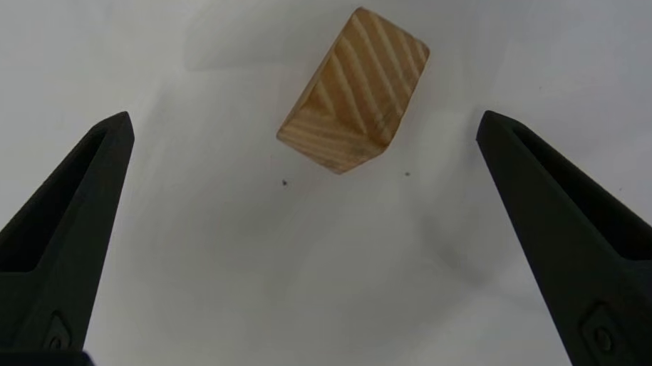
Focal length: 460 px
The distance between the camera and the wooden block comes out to 0.12 m.
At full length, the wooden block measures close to 0.05 m.
